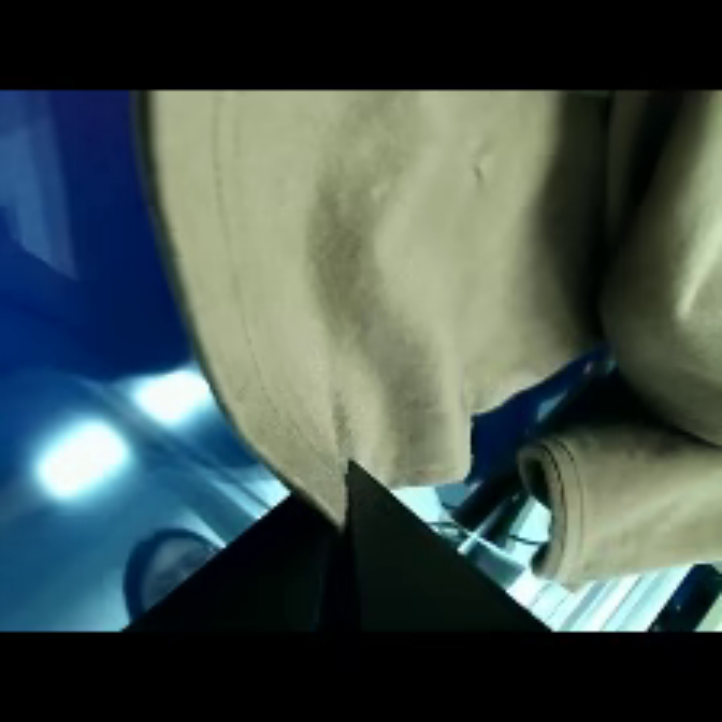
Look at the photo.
> please estimate depth for the point at (56, 481)
(A) 6.4 centimetres (B) 13.9 centimetres
(B) 13.9 centimetres
> What is the direct line distance between the point at (91, 439) and the point at (133, 517)?
(A) 2.3 centimetres (B) 4.0 centimetres
(A) 2.3 centimetres
> So how far away from us is the point at (130, 504) in this picture?
(A) 8.4 centimetres (B) 15.3 centimetres
(B) 15.3 centimetres
> What distance is there between the point at (130, 504) and the point at (56, 481)?
(A) 1.8 centimetres (B) 3.0 centimetres
(A) 1.8 centimetres
> depth from camera for the point at (133, 517)
(A) 15.5 centimetres (B) 115.6 centimetres (C) 59.2 centimetres (D) 30.3 centimetres
(A) 15.5 centimetres
> How far does the camera sit from the point at (91, 439)?
(A) 14.0 centimetres (B) 21.0 centimetres
(A) 14.0 centimetres
